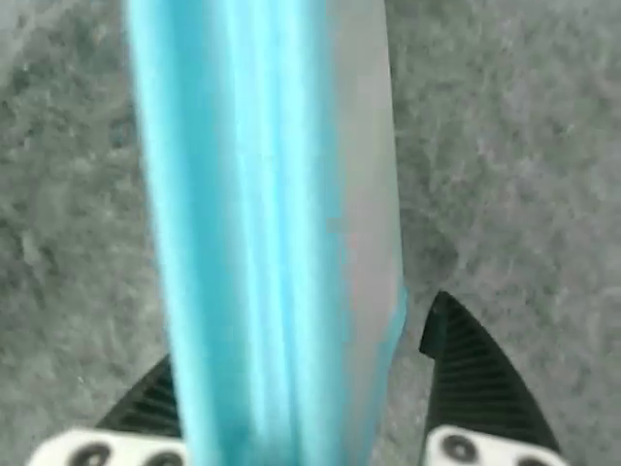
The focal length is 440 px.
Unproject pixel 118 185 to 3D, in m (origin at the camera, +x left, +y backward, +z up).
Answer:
(0.073, -0.159, 0.017)

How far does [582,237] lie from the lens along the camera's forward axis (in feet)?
0.57

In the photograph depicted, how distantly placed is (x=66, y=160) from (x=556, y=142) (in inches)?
7.12

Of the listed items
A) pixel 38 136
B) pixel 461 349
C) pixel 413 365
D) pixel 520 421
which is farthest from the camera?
pixel 413 365

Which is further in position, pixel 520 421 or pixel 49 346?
pixel 49 346

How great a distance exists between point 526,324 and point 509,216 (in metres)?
0.05

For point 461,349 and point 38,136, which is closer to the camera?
point 461,349

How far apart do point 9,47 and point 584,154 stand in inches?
8.33

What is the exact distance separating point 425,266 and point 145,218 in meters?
0.11

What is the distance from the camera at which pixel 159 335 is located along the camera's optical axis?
0.17 metres

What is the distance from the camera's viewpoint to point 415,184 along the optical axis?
16.7cm

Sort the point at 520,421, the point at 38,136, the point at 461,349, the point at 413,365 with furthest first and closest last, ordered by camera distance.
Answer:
the point at 413,365, the point at 38,136, the point at 461,349, the point at 520,421

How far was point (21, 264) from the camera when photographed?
6.40 inches

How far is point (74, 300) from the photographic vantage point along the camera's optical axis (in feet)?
0.55

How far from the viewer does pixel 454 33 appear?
0.16 meters

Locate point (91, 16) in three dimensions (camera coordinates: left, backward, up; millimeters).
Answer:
(77, -148, 74)

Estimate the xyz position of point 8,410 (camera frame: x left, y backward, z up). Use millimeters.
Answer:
(124, -173, -70)

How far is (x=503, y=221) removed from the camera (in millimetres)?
171

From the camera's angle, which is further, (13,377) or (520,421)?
(13,377)

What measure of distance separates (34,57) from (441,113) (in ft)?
0.47

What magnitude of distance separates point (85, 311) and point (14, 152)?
0.205ft

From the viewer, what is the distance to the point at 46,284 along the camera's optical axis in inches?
6.47

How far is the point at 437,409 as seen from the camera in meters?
0.09
